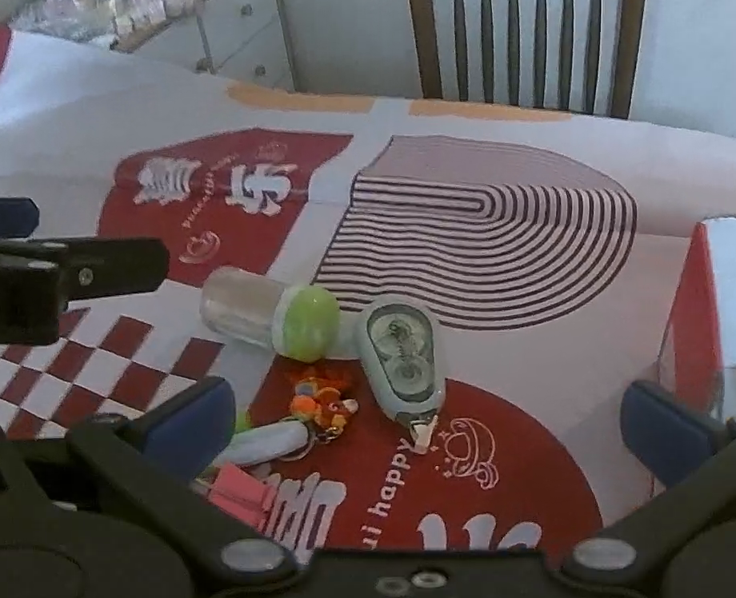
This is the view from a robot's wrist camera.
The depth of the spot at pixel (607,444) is 0.296 m.
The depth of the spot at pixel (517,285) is 0.384 m.
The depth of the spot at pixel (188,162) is 0.526 m.
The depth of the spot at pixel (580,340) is 0.346 m.
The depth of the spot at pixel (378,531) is 0.278 m.
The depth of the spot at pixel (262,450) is 0.310 m.
